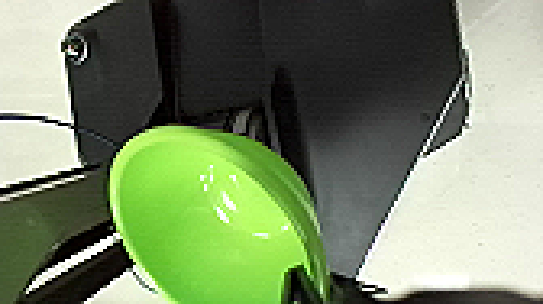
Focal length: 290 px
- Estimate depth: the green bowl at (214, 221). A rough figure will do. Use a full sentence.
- The estimated depth of the green bowl at (214, 221) from the camera is 185 millimeters.
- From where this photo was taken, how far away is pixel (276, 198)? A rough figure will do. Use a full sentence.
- Pixel (276, 198) lies at roughly 146 millimeters from the camera.
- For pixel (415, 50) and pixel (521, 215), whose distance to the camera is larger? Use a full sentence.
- Of the two, pixel (415, 50) and pixel (521, 215), the farther is pixel (521, 215).
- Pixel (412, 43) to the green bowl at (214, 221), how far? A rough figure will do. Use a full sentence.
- The green bowl at (214, 221) lies at a distance from pixel (412, 43) of about 318 millimeters.
